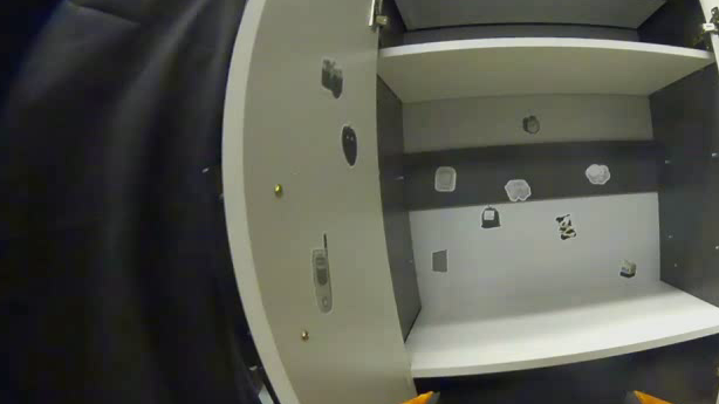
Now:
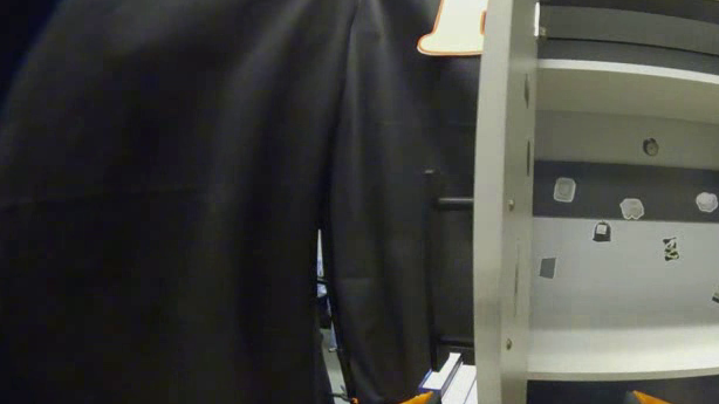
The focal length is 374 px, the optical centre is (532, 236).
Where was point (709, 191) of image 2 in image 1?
[598, 162]
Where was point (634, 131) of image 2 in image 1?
[511, 111]
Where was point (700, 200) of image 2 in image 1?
[590, 173]
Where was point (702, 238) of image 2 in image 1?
[598, 212]
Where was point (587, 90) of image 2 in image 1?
[446, 73]
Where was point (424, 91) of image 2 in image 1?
hidden
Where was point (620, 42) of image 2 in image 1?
[491, 23]
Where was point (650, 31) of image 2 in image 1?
[517, 7]
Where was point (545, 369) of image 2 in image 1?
[432, 365]
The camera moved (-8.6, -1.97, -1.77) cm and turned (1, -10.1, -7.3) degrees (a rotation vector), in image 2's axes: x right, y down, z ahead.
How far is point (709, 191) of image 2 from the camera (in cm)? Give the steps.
Same point in image 1: (598, 162)
Lens distortion: too large to triangulate
Estimated depth ≈ 68.0 cm
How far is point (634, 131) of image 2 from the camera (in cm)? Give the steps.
Same point in image 1: (511, 111)
Lens distortion: too large to triangulate
Estimated depth ≈ 67.1 cm
